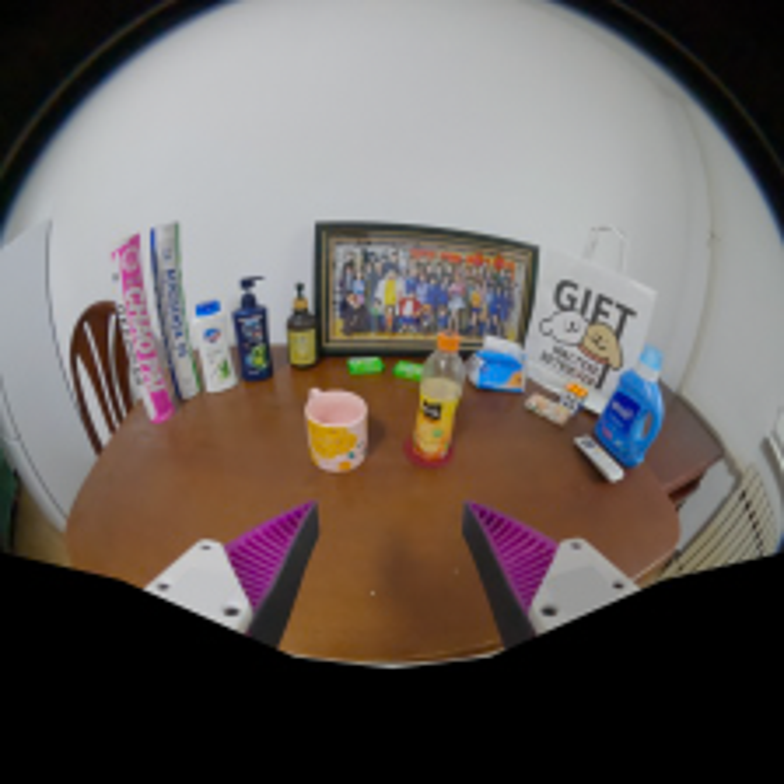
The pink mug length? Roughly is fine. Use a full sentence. Along its longest axis, the pink mug measures 131 millimetres.
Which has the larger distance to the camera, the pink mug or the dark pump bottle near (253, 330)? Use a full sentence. Between the dark pump bottle near (253, 330) and the pink mug, the one that lies farther from the camera is the dark pump bottle.
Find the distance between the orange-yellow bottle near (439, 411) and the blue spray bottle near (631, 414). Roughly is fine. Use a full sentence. The distance of the orange-yellow bottle near (439, 411) from the blue spray bottle near (631, 414) is about 421 millimetres.
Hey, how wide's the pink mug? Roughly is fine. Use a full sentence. The real width of the pink mug is roughly 88 millimetres.
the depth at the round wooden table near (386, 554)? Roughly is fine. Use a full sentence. The camera's distance to the round wooden table comes out to 353 millimetres.
